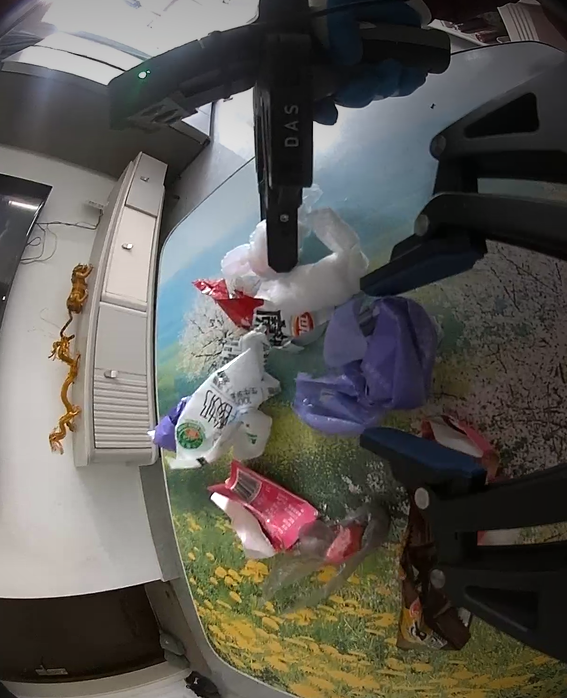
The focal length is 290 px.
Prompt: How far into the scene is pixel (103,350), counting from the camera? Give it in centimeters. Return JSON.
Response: {"value_cm": 94.0}

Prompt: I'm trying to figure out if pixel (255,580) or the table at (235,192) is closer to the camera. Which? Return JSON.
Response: {"value": "pixel (255,580)"}

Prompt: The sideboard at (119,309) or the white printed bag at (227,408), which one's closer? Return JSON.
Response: {"value": "white printed bag"}

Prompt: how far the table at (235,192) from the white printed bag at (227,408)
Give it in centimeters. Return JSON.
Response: {"value_cm": 23.3}

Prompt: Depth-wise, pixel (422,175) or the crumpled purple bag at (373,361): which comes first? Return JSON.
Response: {"value": "crumpled purple bag at (373,361)"}

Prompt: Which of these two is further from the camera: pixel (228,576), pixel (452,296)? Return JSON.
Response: {"value": "pixel (228,576)"}

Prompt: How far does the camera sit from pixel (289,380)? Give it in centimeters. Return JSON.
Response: {"value_cm": 19.2}

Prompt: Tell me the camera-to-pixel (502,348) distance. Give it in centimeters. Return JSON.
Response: {"value_cm": 11.1}

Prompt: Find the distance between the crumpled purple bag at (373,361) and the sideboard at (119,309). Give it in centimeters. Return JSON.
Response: {"value_cm": 119.8}

